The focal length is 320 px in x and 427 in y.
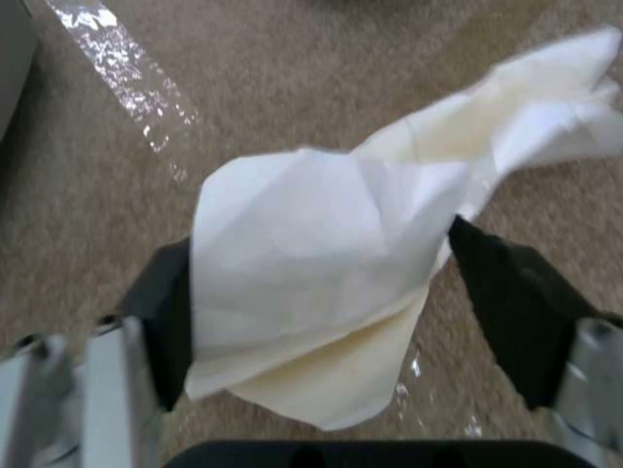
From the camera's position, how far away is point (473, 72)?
0.770 feet

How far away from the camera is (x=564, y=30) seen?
0.244 meters

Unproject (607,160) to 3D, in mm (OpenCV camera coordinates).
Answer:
(176, -33, 188)

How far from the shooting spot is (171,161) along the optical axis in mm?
228

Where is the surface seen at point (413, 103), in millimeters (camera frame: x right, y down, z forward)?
(72, -70, 227)

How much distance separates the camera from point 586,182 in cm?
18.4

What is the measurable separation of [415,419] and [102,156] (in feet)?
0.823

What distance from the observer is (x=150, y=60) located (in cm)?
28.8

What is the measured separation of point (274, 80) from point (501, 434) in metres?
0.228

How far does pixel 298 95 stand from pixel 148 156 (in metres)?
0.117

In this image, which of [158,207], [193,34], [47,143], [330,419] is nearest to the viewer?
[330,419]

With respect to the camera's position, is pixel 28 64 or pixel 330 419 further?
pixel 28 64

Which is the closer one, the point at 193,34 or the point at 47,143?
the point at 47,143

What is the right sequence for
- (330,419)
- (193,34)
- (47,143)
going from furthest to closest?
(193,34) > (47,143) > (330,419)

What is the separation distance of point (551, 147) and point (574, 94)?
0.036 meters

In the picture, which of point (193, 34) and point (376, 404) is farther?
point (193, 34)

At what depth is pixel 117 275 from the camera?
0.189 metres

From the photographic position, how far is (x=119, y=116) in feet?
0.842

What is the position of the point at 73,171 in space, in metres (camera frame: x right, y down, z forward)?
(-0.179, -0.035, 0.234)

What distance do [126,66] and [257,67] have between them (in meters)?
0.127

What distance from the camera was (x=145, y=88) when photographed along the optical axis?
270 mm

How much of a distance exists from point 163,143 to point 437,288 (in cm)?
20.4

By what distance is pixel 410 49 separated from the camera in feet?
0.834
